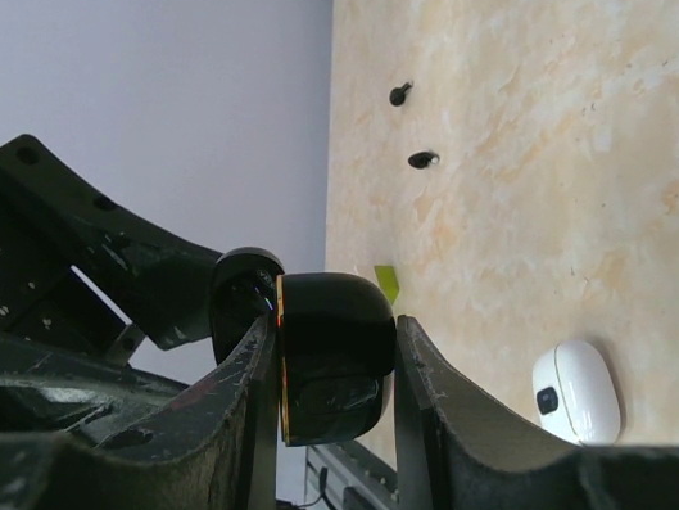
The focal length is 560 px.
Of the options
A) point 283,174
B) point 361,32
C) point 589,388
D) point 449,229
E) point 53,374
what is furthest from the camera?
point 283,174

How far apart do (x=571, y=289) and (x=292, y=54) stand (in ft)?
2.238

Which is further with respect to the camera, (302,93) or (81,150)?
(302,93)

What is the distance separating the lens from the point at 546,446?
2.65 inches

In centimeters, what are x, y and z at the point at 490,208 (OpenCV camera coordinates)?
(10.6, -3.2, 38.3)

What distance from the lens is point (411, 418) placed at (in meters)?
0.092

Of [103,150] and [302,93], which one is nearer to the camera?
[103,150]

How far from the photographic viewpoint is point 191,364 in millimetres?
778

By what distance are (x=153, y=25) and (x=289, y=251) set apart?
0.382 meters

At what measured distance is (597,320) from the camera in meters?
0.279

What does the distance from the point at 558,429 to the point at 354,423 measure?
0.561 feet

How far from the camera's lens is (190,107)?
2.672ft

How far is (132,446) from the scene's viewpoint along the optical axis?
0.226 ft

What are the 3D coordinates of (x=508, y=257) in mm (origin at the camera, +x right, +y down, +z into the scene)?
(110, 2, 357)

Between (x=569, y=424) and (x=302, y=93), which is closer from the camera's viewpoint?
(x=569, y=424)

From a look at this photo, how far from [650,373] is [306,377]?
190 millimetres

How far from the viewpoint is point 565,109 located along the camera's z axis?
310 millimetres

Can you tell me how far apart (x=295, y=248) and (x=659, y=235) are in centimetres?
63.4

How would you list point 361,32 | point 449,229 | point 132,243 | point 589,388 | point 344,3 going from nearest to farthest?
1. point 132,243
2. point 589,388
3. point 449,229
4. point 361,32
5. point 344,3

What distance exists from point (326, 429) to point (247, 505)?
0.064m

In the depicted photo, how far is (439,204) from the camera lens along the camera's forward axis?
0.459m

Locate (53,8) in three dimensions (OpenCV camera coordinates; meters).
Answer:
(-0.395, -0.340, 0.770)

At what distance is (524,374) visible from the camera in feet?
1.100
